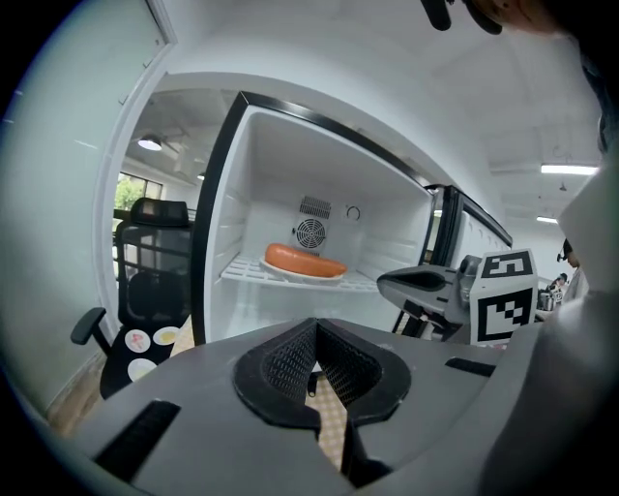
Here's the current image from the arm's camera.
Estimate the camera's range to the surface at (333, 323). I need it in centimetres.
About 10.0 centimetres.
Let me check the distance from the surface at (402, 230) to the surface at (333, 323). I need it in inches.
About 12.3 inches.
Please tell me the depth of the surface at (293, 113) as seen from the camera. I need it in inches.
About 6.1 inches.
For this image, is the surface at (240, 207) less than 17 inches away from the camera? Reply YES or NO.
YES.
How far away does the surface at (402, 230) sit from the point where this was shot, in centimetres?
About 32.1 centimetres.
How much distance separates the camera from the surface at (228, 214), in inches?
About 7.3 inches.
